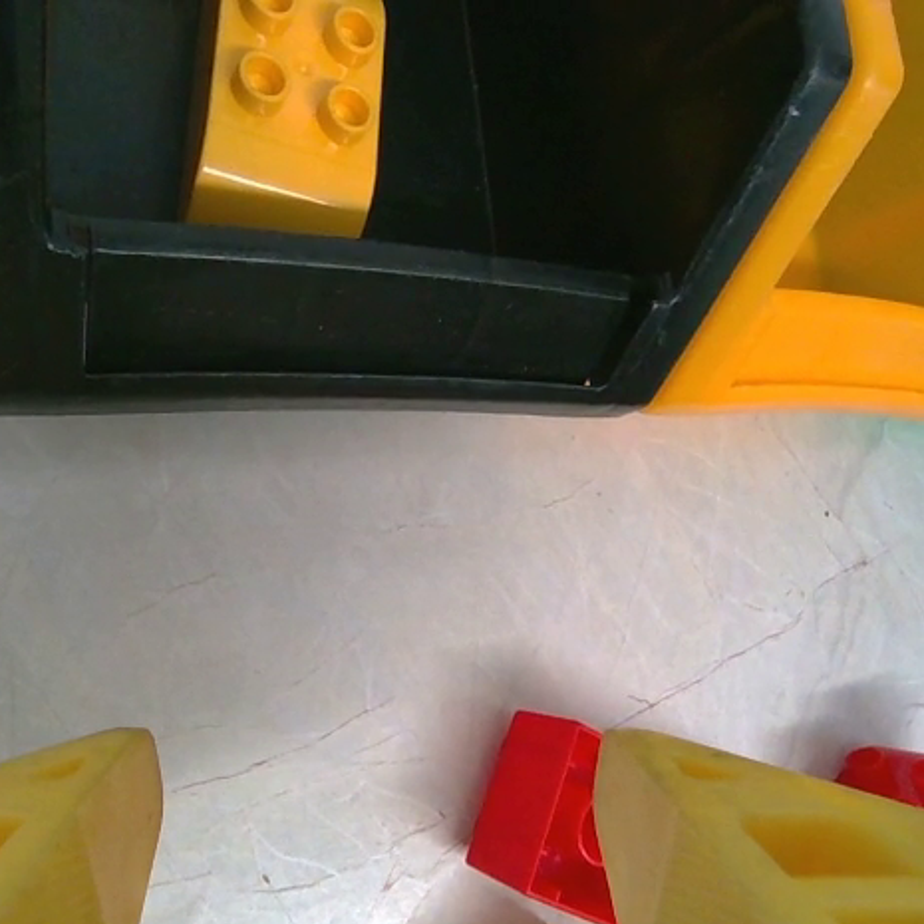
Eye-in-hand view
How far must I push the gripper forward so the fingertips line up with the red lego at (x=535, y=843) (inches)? 1.1
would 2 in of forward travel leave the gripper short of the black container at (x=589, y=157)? Yes
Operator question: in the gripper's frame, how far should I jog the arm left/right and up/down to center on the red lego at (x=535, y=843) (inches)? 1.1 to the right, 1.9 down
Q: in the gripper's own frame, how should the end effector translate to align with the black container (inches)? 1.7 to the right, 2.4 up
